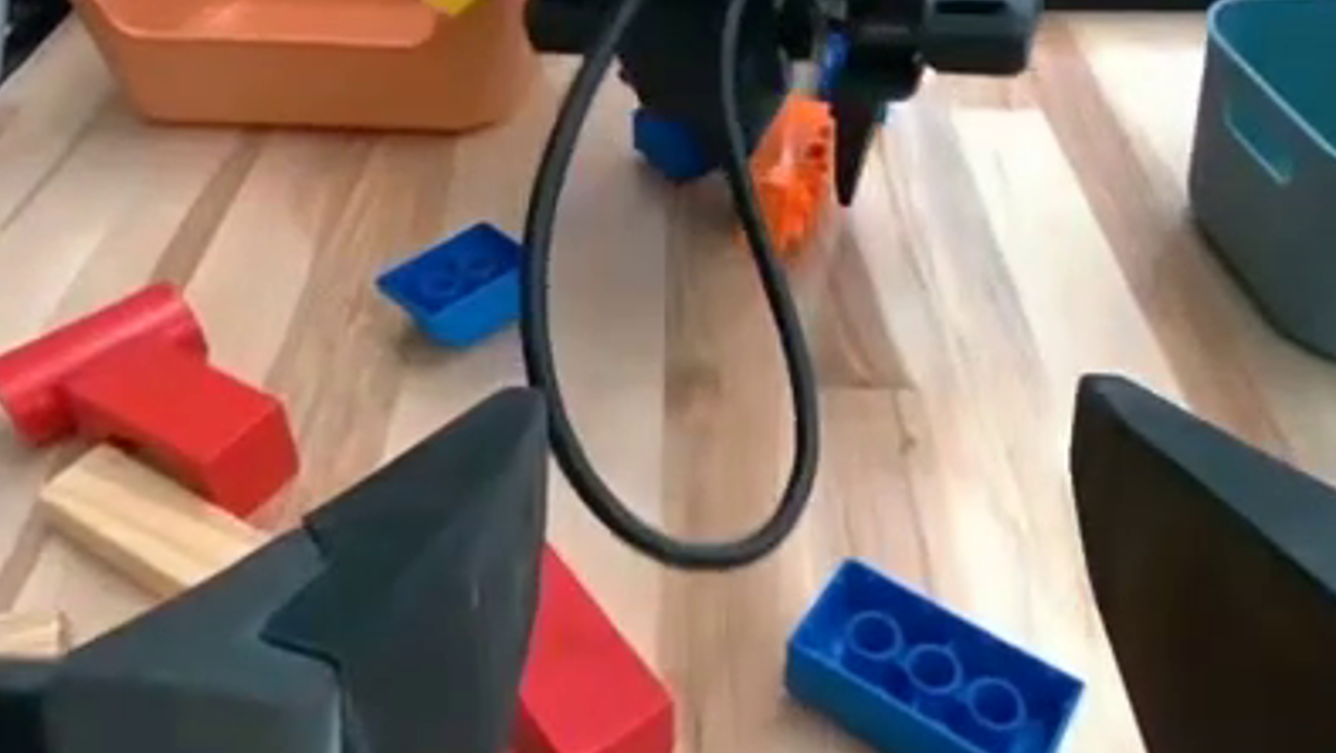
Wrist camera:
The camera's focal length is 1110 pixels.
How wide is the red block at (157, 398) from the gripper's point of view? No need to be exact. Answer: 3 cm
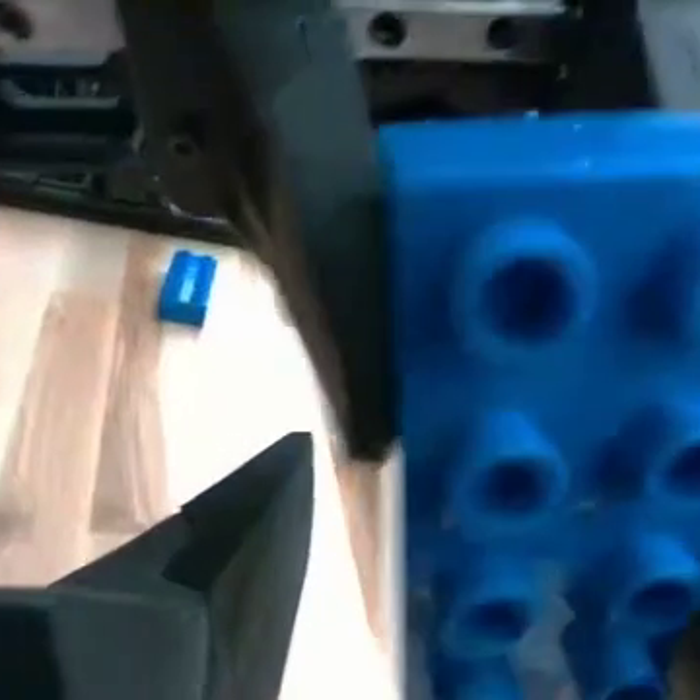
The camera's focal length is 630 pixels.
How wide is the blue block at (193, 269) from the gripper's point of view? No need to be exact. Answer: 3 cm
